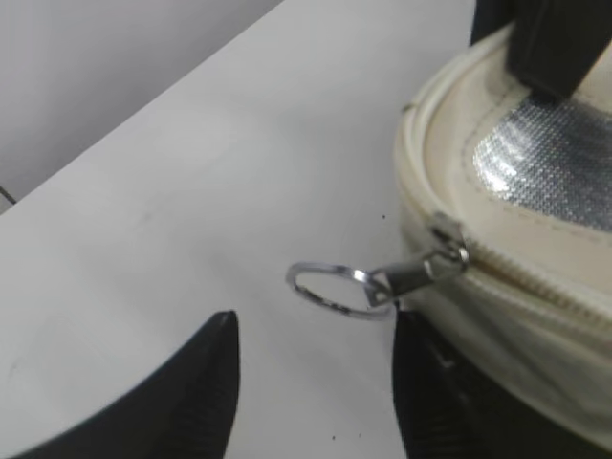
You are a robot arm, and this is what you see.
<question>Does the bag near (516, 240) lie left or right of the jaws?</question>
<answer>right</answer>
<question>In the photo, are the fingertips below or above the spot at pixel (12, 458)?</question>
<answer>above</answer>
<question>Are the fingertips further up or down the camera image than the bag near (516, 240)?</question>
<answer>down</answer>
